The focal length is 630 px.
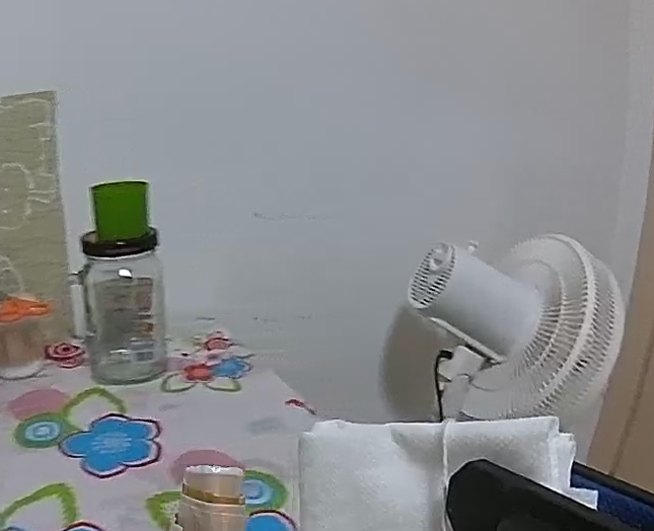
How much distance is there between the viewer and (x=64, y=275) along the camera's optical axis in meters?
0.642

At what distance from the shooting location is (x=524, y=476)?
0.124 metres

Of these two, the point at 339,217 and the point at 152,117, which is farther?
the point at 339,217

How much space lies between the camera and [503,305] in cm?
75.1

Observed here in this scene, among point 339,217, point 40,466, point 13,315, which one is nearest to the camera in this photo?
point 40,466

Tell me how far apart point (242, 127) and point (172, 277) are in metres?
0.195

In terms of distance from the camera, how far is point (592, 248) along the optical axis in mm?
1114

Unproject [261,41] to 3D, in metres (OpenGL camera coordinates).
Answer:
(-0.063, 0.266, -0.699)

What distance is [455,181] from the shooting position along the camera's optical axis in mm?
900

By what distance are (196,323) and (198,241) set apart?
0.097 m

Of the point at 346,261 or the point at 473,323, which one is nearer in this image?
the point at 473,323

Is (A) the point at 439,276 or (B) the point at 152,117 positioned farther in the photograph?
(A) the point at 439,276

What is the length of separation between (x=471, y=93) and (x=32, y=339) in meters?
0.674

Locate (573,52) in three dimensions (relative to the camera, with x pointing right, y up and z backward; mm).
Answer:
(423, 381, -964)

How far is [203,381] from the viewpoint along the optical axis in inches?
22.59

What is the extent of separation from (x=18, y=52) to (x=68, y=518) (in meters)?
0.464

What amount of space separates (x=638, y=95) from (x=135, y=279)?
3.304 feet

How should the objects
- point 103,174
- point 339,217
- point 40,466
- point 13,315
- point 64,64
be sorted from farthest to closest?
point 339,217 > point 103,174 > point 64,64 > point 13,315 > point 40,466

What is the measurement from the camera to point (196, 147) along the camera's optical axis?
690mm

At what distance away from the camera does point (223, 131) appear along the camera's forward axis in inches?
27.65

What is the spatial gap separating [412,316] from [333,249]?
0.598 ft

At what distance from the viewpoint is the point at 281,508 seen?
15.80 inches

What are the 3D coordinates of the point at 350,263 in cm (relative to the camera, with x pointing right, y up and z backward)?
(3.1, 0.3, -84.1)
